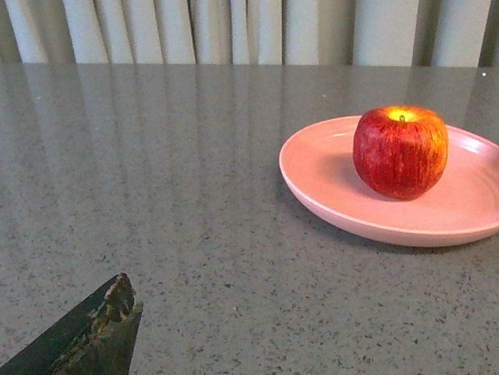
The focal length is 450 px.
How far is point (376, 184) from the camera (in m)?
0.34
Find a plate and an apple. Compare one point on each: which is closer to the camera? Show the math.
Plate: at (482, 193), depth ≈ 35.5 cm
Apple: at (401, 142), depth ≈ 31.3 cm
Depths: 31.3 < 35.5
Closer to the camera: apple
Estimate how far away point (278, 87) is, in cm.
61.6
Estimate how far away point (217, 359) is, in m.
0.22
